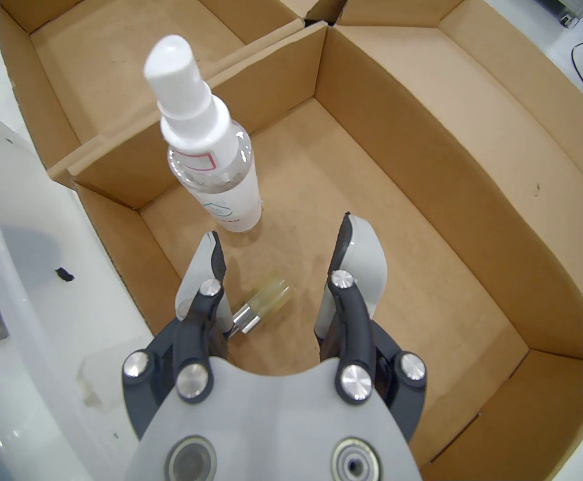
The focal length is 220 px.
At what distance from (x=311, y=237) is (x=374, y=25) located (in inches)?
7.69

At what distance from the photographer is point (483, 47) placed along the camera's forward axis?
0.222m

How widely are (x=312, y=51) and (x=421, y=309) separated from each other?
0.230 meters

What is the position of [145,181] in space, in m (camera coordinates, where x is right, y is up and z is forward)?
(-0.108, 0.042, 0.172)

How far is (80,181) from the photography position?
13.6 cm

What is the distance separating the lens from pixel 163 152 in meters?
0.162

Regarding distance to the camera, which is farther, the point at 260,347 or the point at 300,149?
the point at 300,149

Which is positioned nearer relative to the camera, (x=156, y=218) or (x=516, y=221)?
(x=516, y=221)

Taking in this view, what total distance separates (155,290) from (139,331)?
71mm

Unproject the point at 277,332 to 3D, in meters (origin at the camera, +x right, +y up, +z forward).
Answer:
(-0.003, -0.079, 0.174)

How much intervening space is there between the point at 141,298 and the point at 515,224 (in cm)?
23.8

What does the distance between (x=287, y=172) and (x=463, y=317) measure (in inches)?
7.86

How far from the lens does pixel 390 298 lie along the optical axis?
0.179 metres

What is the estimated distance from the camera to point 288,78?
17.7 centimetres

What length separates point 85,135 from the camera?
208 mm

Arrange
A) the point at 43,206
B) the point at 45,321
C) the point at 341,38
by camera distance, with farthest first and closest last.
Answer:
1. the point at 43,206
2. the point at 45,321
3. the point at 341,38

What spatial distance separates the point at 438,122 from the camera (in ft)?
0.454

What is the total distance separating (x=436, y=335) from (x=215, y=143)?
21.5 centimetres

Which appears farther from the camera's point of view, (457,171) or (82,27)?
(82,27)

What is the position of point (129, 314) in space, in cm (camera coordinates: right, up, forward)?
(-12.6, -6.7, 18.0)

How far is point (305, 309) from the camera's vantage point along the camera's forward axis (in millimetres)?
178

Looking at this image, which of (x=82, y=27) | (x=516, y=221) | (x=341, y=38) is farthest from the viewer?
(x=82, y=27)

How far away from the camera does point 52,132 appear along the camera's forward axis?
6.64 inches
